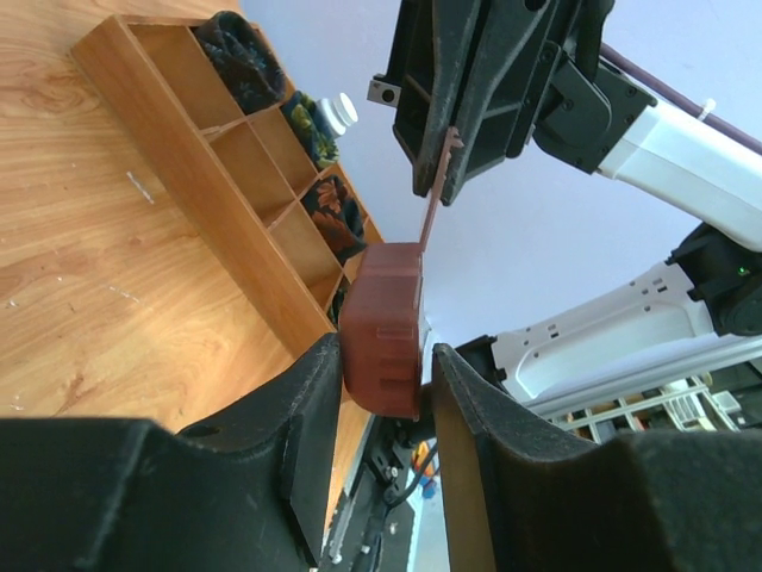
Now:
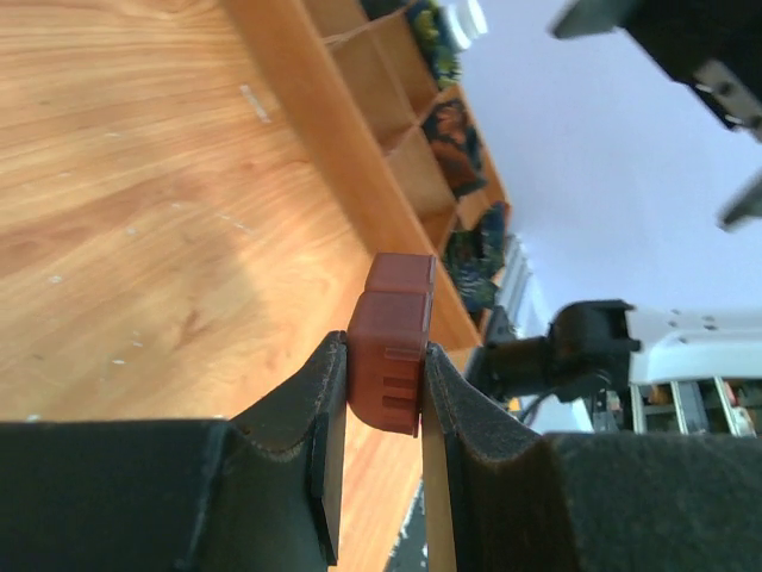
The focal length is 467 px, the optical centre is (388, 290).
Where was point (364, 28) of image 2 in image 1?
[241, 120]
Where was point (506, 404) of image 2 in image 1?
[412, 450]
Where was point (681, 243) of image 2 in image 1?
[552, 287]
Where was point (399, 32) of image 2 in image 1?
[276, 123]
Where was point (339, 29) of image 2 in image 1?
[217, 122]
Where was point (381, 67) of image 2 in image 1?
[260, 152]
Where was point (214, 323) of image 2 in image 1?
[102, 385]
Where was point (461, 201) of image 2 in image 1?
[345, 264]
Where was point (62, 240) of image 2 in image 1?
out of view
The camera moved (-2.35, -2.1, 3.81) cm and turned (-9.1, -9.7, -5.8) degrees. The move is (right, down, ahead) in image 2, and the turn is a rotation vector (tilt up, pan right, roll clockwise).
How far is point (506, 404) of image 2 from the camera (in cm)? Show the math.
Match in image 1: (412, 450)
Lens distortion: small
Corrected for the turn = (412, 450) rotated by (9.1, 9.7, 5.8) degrees = (478, 379)
Shift in x = 478 − 506 = -28 px
Pixels from centre = 478 − 388 = 90 px
Depth = (focal length × move right − pixels from centre × move ahead) ÷ shift = (467 × (-2.35) − 90 × 3.81) ÷ (-28) = (-1097.45 − 342.9) ÷ (-28) = -1440.35 ÷ (-28) = 51.4 cm
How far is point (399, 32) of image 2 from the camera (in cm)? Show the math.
Match in image 1: (276, 123)
Lens distortion: small
Corrected for the turn = (276, 123) rotated by (9.1, 9.7, 5.8) degrees = (374, 31)
Shift in x = 374 − 399 = -25 px
Pixels from centre = 374 − 388 = -14 px
Depth = (focal length × move right − pixels from centre × move ahead) ÷ shift = (467 × (-2.35) − (-14) × 3.81) ÷ (-25) = (-1097.45 − (-53.34)) ÷ (-25) = -1044.11 ÷ (-25) = 41.8 cm
